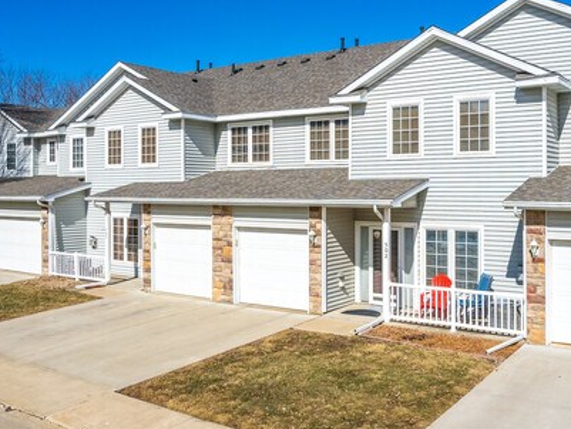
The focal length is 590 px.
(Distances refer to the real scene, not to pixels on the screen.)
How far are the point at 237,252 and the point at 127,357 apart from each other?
5.14 metres

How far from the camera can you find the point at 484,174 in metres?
13.4

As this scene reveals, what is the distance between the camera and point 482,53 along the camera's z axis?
517 inches

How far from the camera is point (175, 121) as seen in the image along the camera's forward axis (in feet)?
63.7

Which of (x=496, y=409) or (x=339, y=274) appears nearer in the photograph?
(x=496, y=409)

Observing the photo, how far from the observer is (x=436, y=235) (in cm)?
1416

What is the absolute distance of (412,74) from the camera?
1440 cm

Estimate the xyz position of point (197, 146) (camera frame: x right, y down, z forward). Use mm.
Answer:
(-2879, -2262, 19717)

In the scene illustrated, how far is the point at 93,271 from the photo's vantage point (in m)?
20.3

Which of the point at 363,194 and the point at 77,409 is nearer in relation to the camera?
the point at 77,409

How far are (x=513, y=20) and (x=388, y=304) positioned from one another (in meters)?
7.65

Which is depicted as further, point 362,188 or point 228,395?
point 362,188

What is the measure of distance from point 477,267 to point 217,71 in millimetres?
15515

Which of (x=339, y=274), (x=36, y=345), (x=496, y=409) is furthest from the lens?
(x=339, y=274)

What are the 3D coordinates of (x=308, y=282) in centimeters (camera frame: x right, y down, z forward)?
(59, 170, 1494)

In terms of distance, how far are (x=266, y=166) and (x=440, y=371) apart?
10329 mm

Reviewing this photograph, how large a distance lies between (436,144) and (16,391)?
9.98 metres

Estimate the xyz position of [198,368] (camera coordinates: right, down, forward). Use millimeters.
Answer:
(-1500, 2683, 10711)

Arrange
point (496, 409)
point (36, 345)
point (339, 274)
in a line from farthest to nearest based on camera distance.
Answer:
point (339, 274) > point (36, 345) > point (496, 409)

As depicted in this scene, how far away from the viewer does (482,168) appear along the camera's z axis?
43.9 ft

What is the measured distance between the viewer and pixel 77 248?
23.0m

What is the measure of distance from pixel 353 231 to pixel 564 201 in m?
6.28

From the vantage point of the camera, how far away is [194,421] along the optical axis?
27.5 feet
